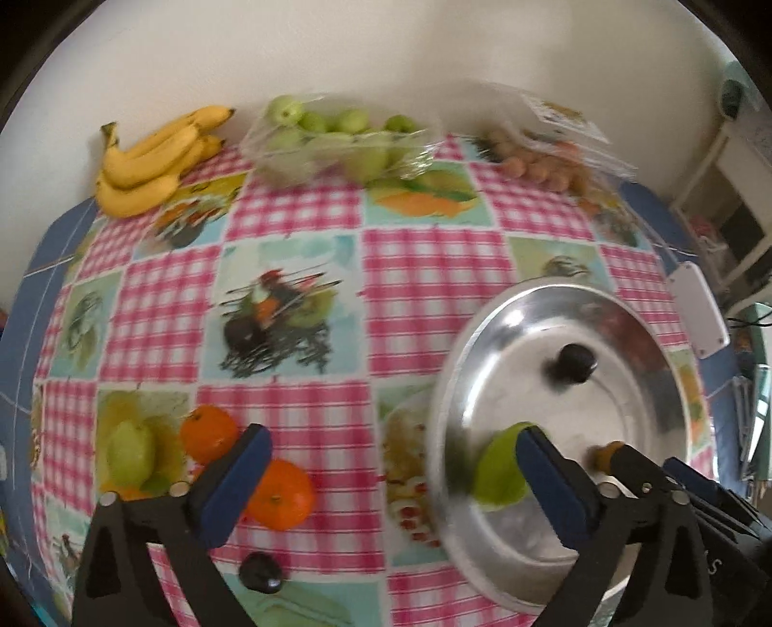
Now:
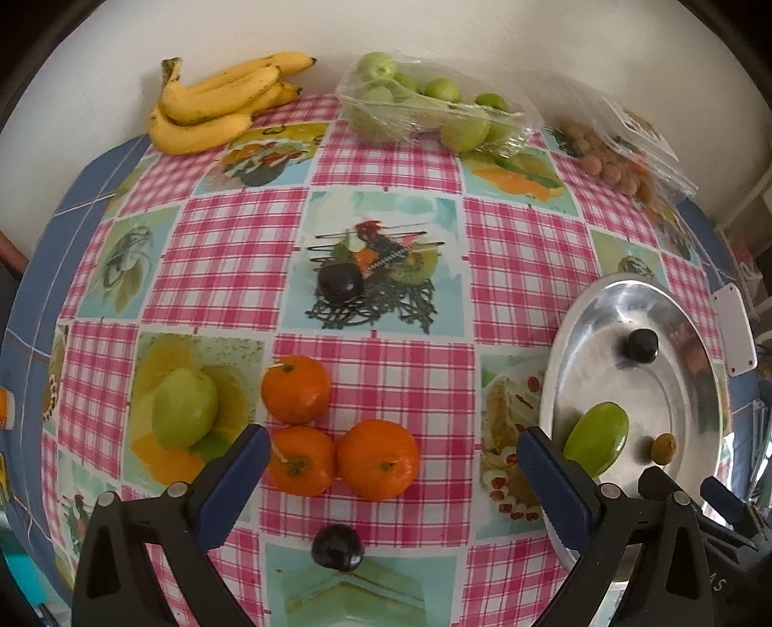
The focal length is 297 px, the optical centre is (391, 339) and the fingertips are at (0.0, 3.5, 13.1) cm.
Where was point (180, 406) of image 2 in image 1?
[126, 453]
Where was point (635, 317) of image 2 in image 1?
[565, 321]
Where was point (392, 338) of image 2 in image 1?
[291, 381]
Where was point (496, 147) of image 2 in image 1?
[396, 172]
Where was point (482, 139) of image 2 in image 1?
[382, 166]
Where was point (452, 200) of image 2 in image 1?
[352, 235]
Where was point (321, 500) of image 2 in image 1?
[244, 531]
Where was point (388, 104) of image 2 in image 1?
[285, 152]
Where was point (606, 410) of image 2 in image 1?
[516, 432]
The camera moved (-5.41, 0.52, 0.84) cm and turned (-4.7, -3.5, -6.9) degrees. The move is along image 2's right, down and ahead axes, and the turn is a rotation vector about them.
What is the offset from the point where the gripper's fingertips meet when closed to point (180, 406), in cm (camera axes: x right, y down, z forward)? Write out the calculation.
Match in image 1: (126, 453)
Lens distortion: too large to triangulate
Depth by eye ≈ 12.4 cm
Right of the camera ≈ -11.0 cm
Down from the camera ≈ 3.5 cm
From the fingertips = (right, down, depth) − fingertips = (-11.0, 3.5, 12.4) − (0.0, 3.5, 13.1) = (-11.0, 0.0, -0.7) cm
Would the fingertips close on that exact spot? no
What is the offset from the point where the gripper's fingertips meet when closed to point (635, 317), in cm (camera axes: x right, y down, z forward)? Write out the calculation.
Match in image 1: (565, 321)
Lens distortion: too large to triangulate
Depth by eye ≈ 18.2 cm
Right of the camera ≈ 20.0 cm
Down from the camera ≈ -1.8 cm
From the fingertips = (right, down, depth) − fingertips = (20.0, -1.8, 18.2) − (0.0, 3.5, 13.1) = (20.0, -5.3, 5.1) cm
Would the fingertips close on that exact spot? no
